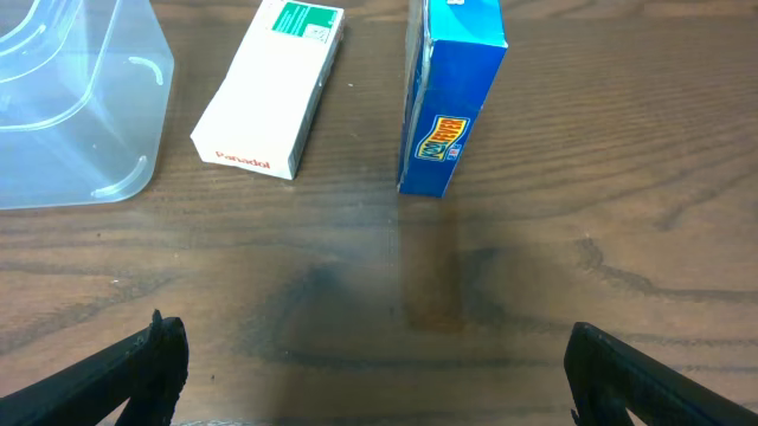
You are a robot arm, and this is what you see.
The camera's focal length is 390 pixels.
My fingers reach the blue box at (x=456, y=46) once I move 0.025 m to the right, 0.068 m up and 0.061 m forward.
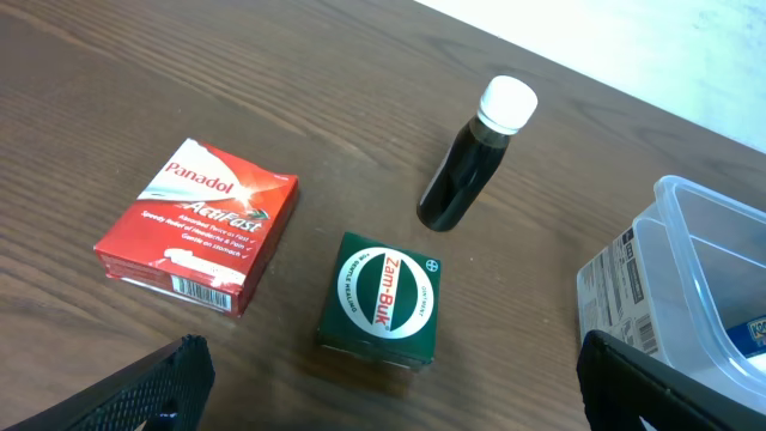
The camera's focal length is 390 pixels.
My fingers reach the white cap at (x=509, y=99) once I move 0.070 m to the right, 0.035 m up and 0.154 m forward.
